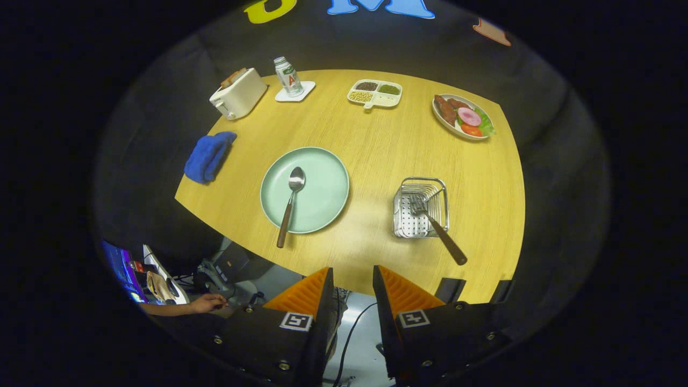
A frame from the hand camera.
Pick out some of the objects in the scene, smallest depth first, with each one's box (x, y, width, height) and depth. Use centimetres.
1. fork with brown handle: [410, 195, 57, 71]; 33.0 cm
2. metal wire basket: [393, 177, 56, 61]; 33.3 cm
3. white plate of food: [432, 94, 63, 46]; 36.5 cm
4. light green plate: [260, 147, 89, 86]; 36.7 cm
5. spoon with brown handle: [277, 167, 28, 81]; 37.9 cm
6. blue towel: [184, 132, 52, 52]; 38.7 cm
7. white toaster: [209, 68, 58, 52]; 42.1 cm
8. white divided tray: [347, 79, 56, 31]; 43.0 cm
9. white plate of food: [347, 79, 56, 31]; 44.3 cm
10. white square coaster: [275, 81, 41, 21]; 50.7 cm

